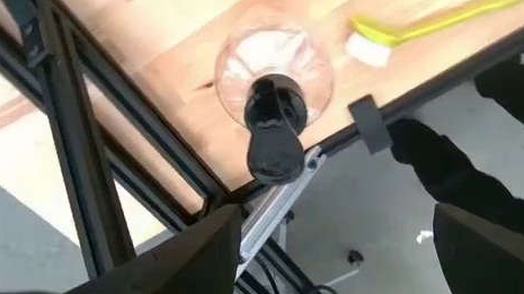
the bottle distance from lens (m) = 0.197
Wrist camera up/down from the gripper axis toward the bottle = up
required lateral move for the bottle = left
